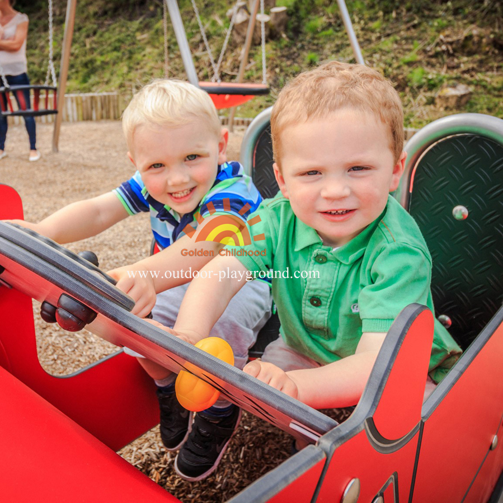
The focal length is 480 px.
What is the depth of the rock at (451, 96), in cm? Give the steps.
Edge pixels: (435, 100), (471, 94)
Real size: about 40.0 cm
Size in the image = sqrt((471 - 435)^2 + (100 - 94)^2) = 36 px
Distance = focal length * real size / size in the image = 480 * 40.0 / 36 = 533.3 cm
